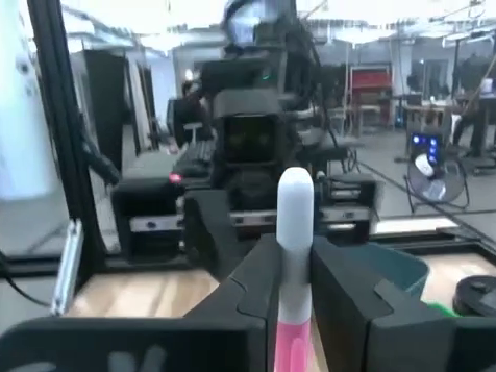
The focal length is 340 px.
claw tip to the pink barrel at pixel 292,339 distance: 1.1in
